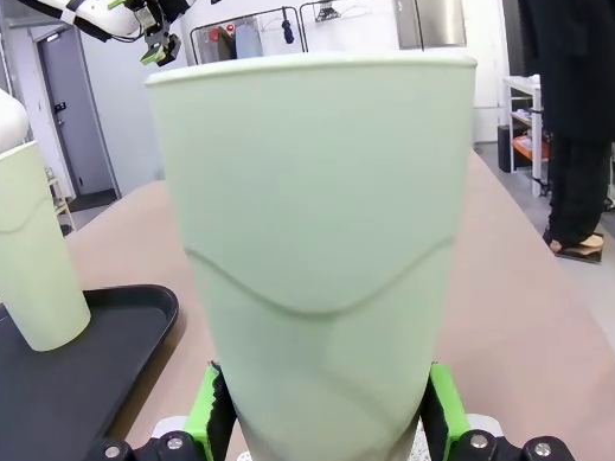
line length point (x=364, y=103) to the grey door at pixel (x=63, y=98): 5.37 meters
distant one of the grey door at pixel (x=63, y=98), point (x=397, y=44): The grey door at pixel (x=63, y=98)
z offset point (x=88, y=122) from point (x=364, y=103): 4.34 meters
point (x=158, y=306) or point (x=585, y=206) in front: Point (x=158, y=306)
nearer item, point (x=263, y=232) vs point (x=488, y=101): Point (x=263, y=232)
